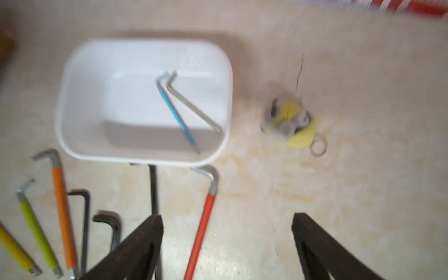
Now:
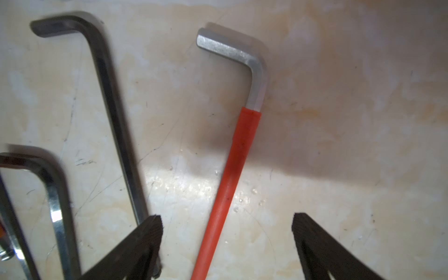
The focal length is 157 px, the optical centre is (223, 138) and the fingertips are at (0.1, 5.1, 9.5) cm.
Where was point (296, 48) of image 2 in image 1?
[229, 170]
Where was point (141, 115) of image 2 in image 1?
[164, 196]
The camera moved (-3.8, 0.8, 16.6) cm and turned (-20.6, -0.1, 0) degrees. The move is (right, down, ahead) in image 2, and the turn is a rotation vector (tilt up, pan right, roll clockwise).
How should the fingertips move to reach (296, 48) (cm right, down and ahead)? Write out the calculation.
Match in image 1: (229, 170)
Lens distortion: small
Corrected for the turn = (229, 170) rotated by (20.6, 0.1, 0) degrees = (229, 113)
Shift in x = 229 - 296 = -67 px
Pixels from centre = 229 - 223 = 6 px
Depth = (focal length * move right - pixels from centre * move ahead) / shift = (157 * (-3.8) - 6 * 16.6) / (-67) = (-596.6 - 99.6) / (-67) = -696.2 / (-67) = 10.4 cm
Right of the camera ~ 4.8 cm
Down from the camera ~ -5.5 cm
From the fingertips = (right, down, depth) - fingertips = (4.8, -5.5, 10.4) - (0.1, 5.1, 9.5) = (4.7, -10.6, 0.9) cm
Between the fingers? no
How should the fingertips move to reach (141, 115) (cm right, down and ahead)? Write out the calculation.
Match in image 1: (164, 196)
Lens distortion: small
Corrected for the turn = (164, 196) rotated by (20.6, 0.1, 0) degrees = (168, 137)
Shift in x = 168 - 141 = 27 px
Pixels from centre = 168 - 223 = -55 px
Depth = (focal length * move right - pixels from centre * move ahead) / shift = (157 * (-3.8) - (-55) * 16.6) / 27 = (-596.6 - (-913)) / 27 = 316.4 / 27 = 11.7 cm
Right of the camera = (x - centre x) * depth / focal length = (141 - 223) * 11.7 / 157 = -6.1 cm
Down from the camera = (y - centre y) * depth / focal length = (115 - 138) * 11.7 / 157 = -1.7 cm
From the fingertips = (right, down, depth) - fingertips = (-6.1, -1.7, 11.7) - (0.1, 5.1, 9.5) = (-6.2, -6.8, 2.2) cm
Between the fingers? no
